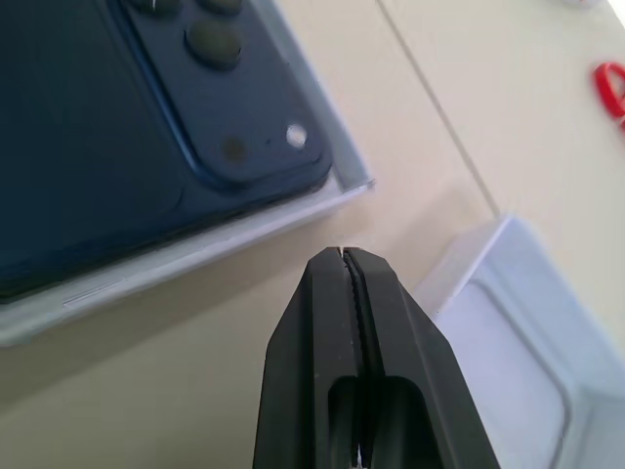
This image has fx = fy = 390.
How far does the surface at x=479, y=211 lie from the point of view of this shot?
216 millimetres
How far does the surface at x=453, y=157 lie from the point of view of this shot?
221 millimetres
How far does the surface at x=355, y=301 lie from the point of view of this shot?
73 millimetres
